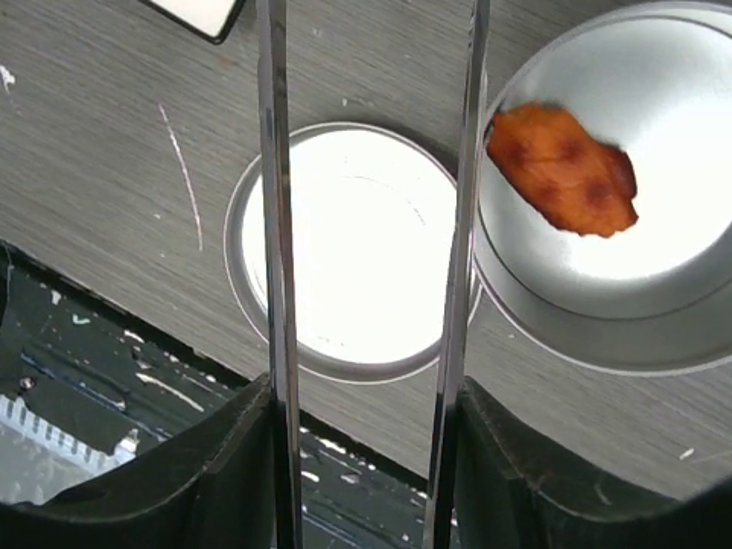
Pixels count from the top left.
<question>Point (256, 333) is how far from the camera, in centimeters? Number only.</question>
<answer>35.1</answer>
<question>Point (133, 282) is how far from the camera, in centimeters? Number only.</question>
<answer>36.3</answer>
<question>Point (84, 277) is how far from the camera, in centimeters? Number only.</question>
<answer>37.1</answer>
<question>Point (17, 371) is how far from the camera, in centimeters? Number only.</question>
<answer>40.7</answer>
